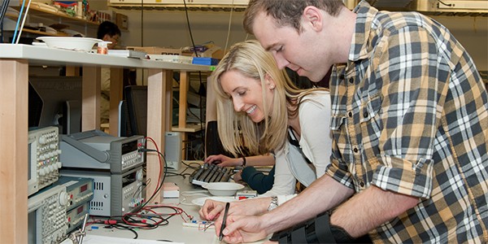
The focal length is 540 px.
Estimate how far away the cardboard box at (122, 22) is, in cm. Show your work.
Edges: (121, 13), (121, 29)
True size: about 21.6 cm
Size in pixels = 29 - 13 = 16 px
Depth = focal length * true size / size in pixels = 540 * 21.6 / 16 = 729.0 cm
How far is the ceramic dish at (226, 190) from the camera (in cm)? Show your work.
Edges: (202, 186), (244, 186)
True size: about 16.8 cm
Size in pixels = 244 - 202 = 42 px
Depth = focal length * true size / size in pixels = 540 * 16.8 / 42 = 216.0 cm
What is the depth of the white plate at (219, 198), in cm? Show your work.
Edges: (191, 203), (234, 197)
True size: about 16.0 cm
Size in pixels = sqrt((234 - 191)^2 + (203 - 197)^2) = 43 px
Depth = focal length * true size / size in pixels = 540 * 16.0 / 43 = 200.9 cm
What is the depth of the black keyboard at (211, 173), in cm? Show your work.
Edges: (189, 177), (233, 170)
True size: about 19.9 cm
Size in pixels = sqrt((233 - 189)^2 + (177 - 170)^2) = 45 px
Depth = focal length * true size / size in pixels = 540 * 19.9 / 45 = 238.8 cm
